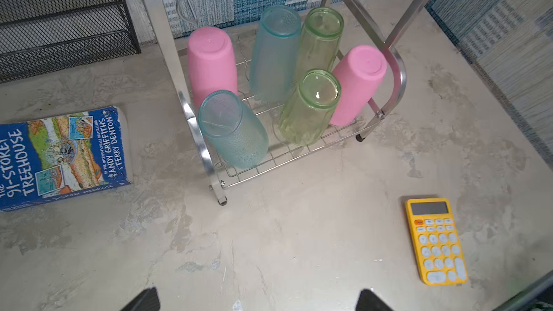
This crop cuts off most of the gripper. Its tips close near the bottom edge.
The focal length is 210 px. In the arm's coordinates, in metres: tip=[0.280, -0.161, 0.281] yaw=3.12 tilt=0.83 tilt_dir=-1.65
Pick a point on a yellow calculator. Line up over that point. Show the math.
Yellow calculator: pixel (439, 257)
Going straight down, the gripper lands at: (242, 277)
Gap right in the picture ≈ 0.345 m
Gap up in the picture ≈ 0.028 m
Picture right, in the arm's axes = (cos(yaw), sin(yaw)) = (cos(3.12), sin(3.12)) = (-1.000, 0.022)
Picture up, in the arm's axes = (-sin(yaw), cos(yaw)) = (-0.022, -1.000)
Move = gap right × picture right + gap up × picture up = 0.345 × (-1.000, 0.022) + 0.028 × (-0.022, -1.000) = (-0.346, -0.020) m
Goal = tip + move = (0.280, -0.161) + (-0.346, -0.020) = (-0.066, -0.181) m
Length of the move = √((-0.346)² + (-0.020)²) = 0.347 m
Lined up to begin with (within 0.02 m)? 0.347 ≥ 0.02, so no
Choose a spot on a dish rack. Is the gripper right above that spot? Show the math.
Dish rack: pixel (335, 133)
Going straight down, the gripper lands at: (242, 277)
Gap right in the picture ≈ 0.188 m
Gap up in the picture ≈ 0.258 m
Picture right, in the arm's axes = (cos(yaw), sin(yaw)) = (cos(3.12), sin(3.12)) = (-1.000, 0.022)
Picture up, in the arm's axes = (-sin(yaw), cos(yaw)) = (-0.022, -1.000)
Move = gap right × picture right + gap up × picture up = 0.188 × (-1.000, 0.022) + 0.258 × (-0.022, -1.000) = (-0.194, -0.254) m
Goal = tip + move = (0.280, -0.161) + (-0.194, -0.254) = (0.086, -0.415) m
Length of the move = √((-0.194)² + (-0.254)²) = 0.320 m
Lined up (within 0.02 m)? 0.320 ≥ 0.02, so no
